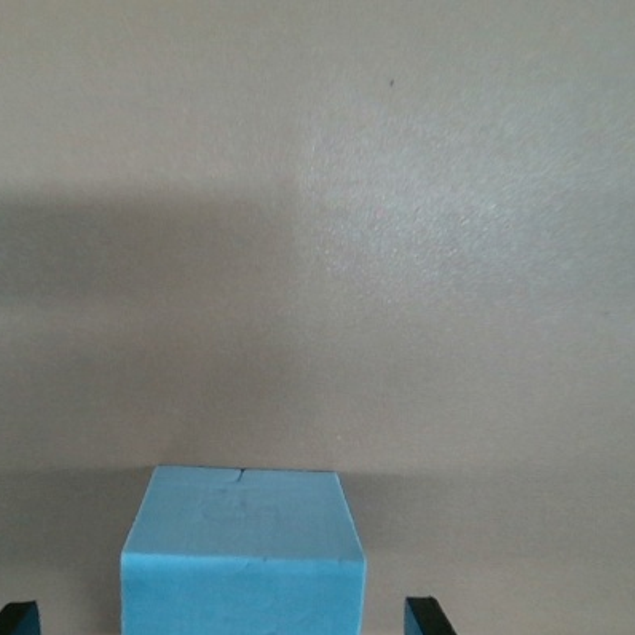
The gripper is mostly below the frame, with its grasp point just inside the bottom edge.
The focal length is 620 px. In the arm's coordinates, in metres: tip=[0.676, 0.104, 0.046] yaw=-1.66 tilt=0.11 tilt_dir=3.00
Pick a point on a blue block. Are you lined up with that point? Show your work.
Blue block: pixel (244, 565)
Going straight down, the gripper lands at: (223, 610)
Offset right in the picture ~ 0.006 m
Offset up in the picture ~ 0.019 m
Picture right, in the arm's axes = (cos(yaw), sin(yaw)) = (cos(-1.66), sin(-1.66)) = (-0.089, -0.996)
Picture up, in the arm's axes = (-sin(yaw), cos(yaw)) = (0.996, -0.089)
Move = offset right * picture right + offset up * picture up = 0.006 * (-0.089, -0.996) + 0.019 * (0.996, -0.089) = (0.018, -0.008) m
New position = tip + move = (0.676, 0.104) + (0.018, -0.008) = (0.694, 0.096) m
Length of the move = sqrt(0.018**2 + (-0.008)**2) = 0.01970 m
Lined up (within 0.02 m)? 0.01970 < 0.02, so yes
